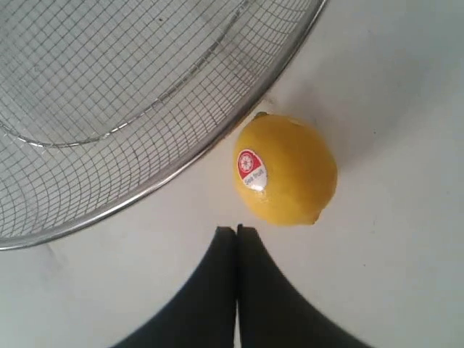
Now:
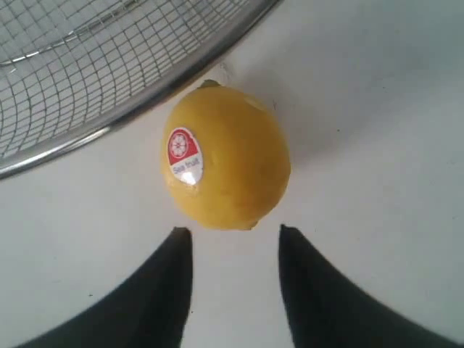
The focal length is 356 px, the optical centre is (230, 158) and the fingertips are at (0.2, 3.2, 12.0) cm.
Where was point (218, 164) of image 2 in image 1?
[278, 171]
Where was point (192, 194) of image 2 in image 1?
[261, 198]
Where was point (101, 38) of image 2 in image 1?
[177, 99]
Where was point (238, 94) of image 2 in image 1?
[284, 118]
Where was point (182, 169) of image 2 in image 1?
[251, 180]
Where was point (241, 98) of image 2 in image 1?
[287, 120]
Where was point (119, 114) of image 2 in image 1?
[205, 143]
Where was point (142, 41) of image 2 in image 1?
[207, 95]
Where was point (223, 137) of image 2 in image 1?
[278, 150]
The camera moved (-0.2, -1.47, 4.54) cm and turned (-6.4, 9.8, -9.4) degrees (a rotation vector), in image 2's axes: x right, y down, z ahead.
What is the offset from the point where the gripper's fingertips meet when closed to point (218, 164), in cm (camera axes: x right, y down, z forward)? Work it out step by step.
Match in image 1: (278, 171)
Lens distortion: small
With the camera's turn undone = (278, 171) rotated by (6.4, -9.8, 9.4) degrees = (218, 134)
Disparity in y = 134 − 164 = -30 px
Pixels from centre = 134 − 158 = -24 px
Depth = (focal length × move down − pixels from centre × move ahead) ÷ disparity = (356 × (-1.47) − (-24) × 4.54) ÷ (-30) = (-523.32 − (-108.96)) ÷ (-30) = -414.36 ÷ (-30) = 13.8 cm
Right of the camera = (x − centre x) × depth ÷ focal length = (218 − 230) × 13.8 ÷ 356 = -0.5 cm
Down from the camera = (y − centre y) × depth ÷ focal length = (164 − 158) × 13.8 ÷ 356 = 0.2 cm
Offset = (right, down, depth) − fingertips = (-0.5, 0.2, 13.8) − (0.2, 3.2, 12.0) = (-0.7, -3.0, 1.8) cm
Between the fingers? no
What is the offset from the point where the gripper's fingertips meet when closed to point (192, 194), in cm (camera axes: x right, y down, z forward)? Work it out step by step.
Match in image 1: (261, 198)
Lens distortion: small
With the camera's turn undone = (261, 198) rotated by (6.4, -9.8, 9.4) degrees = (197, 158)
Disparity in y = 158 − 194 = -36 px
Pixels from centre = 158 − 158 = 0 px
Depth = (focal length × move down − pixels from centre × move ahead) ÷ disparity = (356 × (-1.47) − 0 × 4.54) ÷ (-36) = (-523.32 − 0) ÷ (-36) = -523.32 ÷ (-36) = 14.5 cm
Right of the camera = (x − centre x) × depth ÷ focal length = (192 − 230) × 14.5 ÷ 356 = -1.5 cm
Down from the camera = (y − centre y) × depth ÷ focal length = (194 − 158) × 14.5 ÷ 356 = 1.5 cm
Offset = (right, down, depth) − fingertips = (-1.5, 1.5, 14.5) − (0.2, 3.2, 12.0) = (-1.7, -1.7, 2.5) cm
Between the fingers? no
